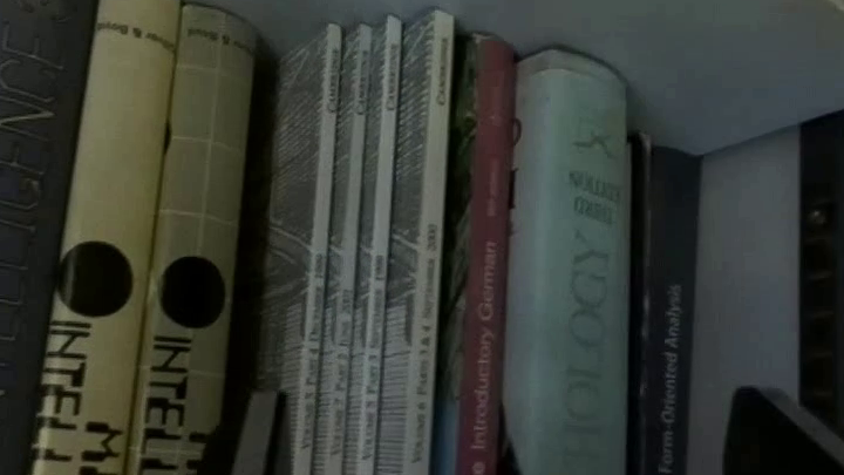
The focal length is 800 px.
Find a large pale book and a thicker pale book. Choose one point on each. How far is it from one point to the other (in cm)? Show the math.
Large pale book: at (409, 347), depth ~ 24.1 cm
Thicker pale book: at (76, 470), depth ~ 24.1 cm
Offset in the image plane ~ 10.7 cm
Depth offset = 24.1 - 24.1 = 0.0 cm
Distance = sqrt(offset in the image plane**2 + depth offset**2) = sqrt(10.7**2 + 0.0**2) = 10.7 cm
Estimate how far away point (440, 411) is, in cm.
25.1
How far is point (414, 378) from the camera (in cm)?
24.0
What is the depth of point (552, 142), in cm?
26.5
